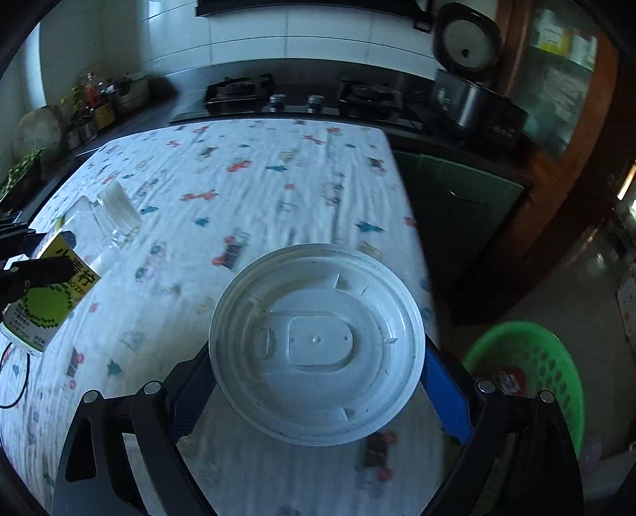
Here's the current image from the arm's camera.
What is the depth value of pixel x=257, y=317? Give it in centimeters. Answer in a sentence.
Along the camera's viewing axis, pixel x=257, y=317 is 10.5 centimeters out.
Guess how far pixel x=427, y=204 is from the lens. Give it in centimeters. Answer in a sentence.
Pixel x=427, y=204 is at a depth of 66.2 centimeters.
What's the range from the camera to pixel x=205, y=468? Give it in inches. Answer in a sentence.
The depth of pixel x=205, y=468 is 4.3 inches.
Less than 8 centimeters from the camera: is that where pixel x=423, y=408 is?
no
